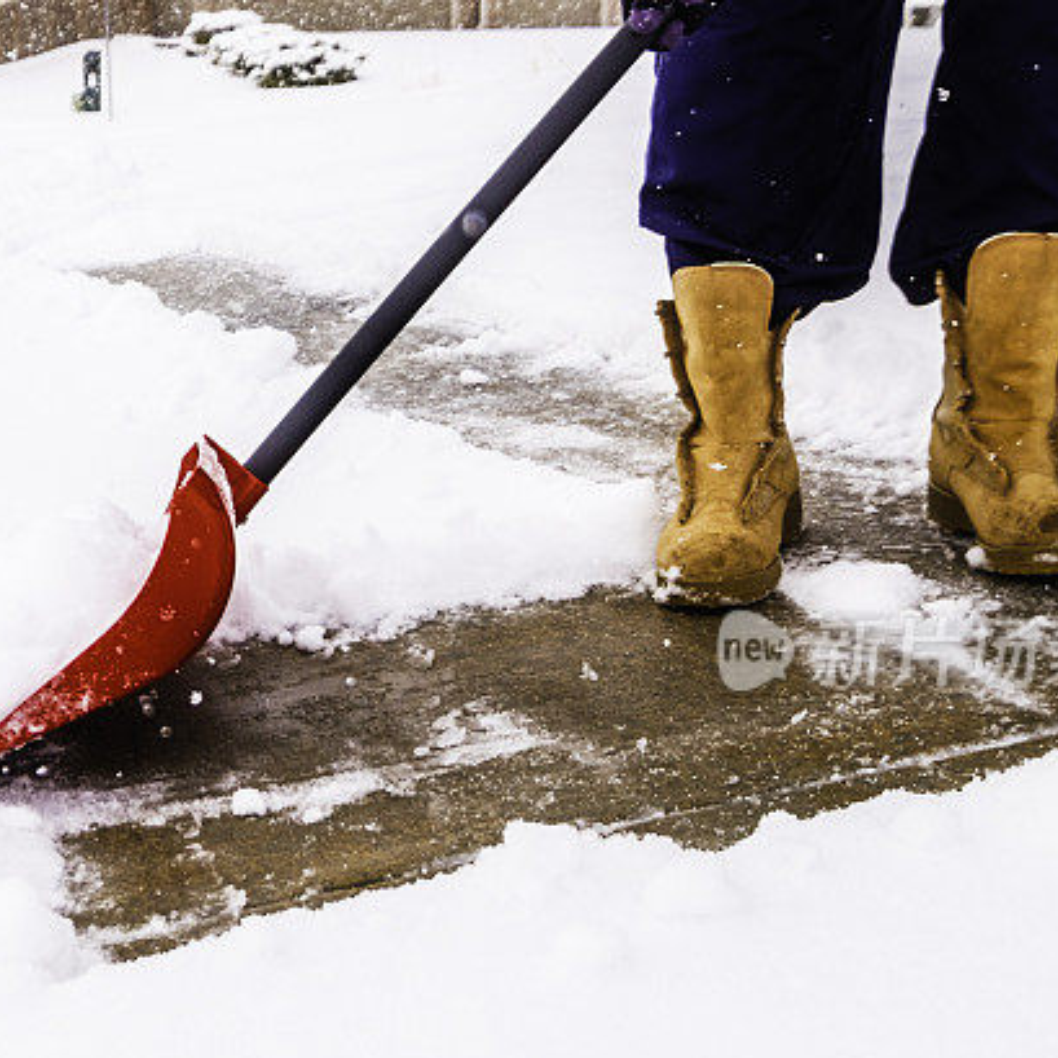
Question: Which is closer: the shovel blade, pixel (340, 878)?
Answer: pixel (340, 878)

Question: Depth ordering question: pixel (733, 979) in front of pixel (816, 29) relative to the camera? Reply YES or NO.
Answer: YES

Question: Distance from camera: which is greater, pixel (909, 973) or the boot sole @ (1004, 554)?
Answer: boot sole @ (1004, 554)

Question: How far does the gray shovel shaft lie from the point of view of this shot? [meters] No need to be exact. Digits only.
Answer: 1.7

